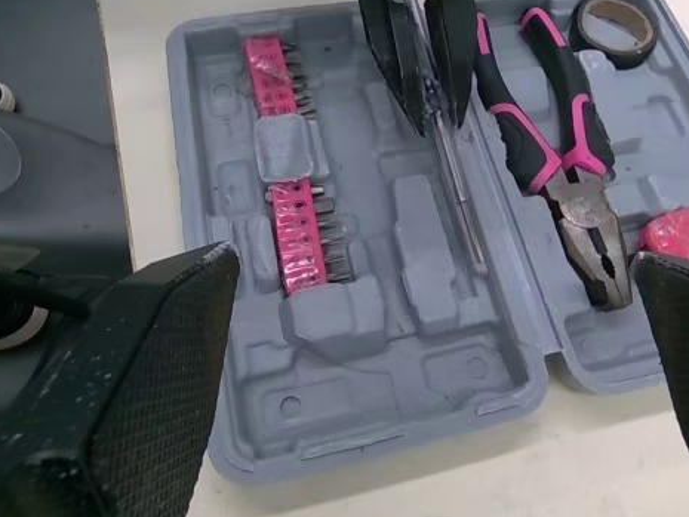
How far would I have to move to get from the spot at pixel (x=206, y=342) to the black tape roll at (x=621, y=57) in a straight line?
25.9 cm
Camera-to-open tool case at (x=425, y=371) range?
22.1 cm
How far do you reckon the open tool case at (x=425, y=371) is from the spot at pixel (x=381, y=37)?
12.7 cm
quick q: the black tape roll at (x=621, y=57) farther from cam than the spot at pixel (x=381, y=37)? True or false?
true
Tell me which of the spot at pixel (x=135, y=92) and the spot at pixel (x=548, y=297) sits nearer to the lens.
the spot at pixel (x=548, y=297)
